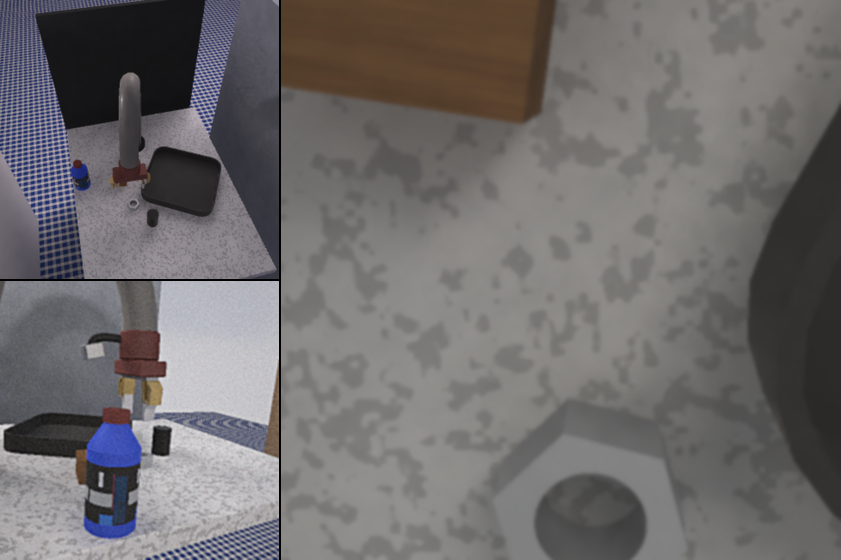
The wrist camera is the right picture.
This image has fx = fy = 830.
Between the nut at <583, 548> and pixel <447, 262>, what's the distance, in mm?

74 mm

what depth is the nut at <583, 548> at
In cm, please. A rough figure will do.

About 20 cm from the camera.

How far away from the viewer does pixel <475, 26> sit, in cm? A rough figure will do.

The depth is 14 cm.

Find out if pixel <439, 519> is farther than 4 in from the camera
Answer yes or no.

yes

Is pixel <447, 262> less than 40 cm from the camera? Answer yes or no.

yes

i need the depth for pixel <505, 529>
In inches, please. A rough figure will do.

About 7 in from the camera.

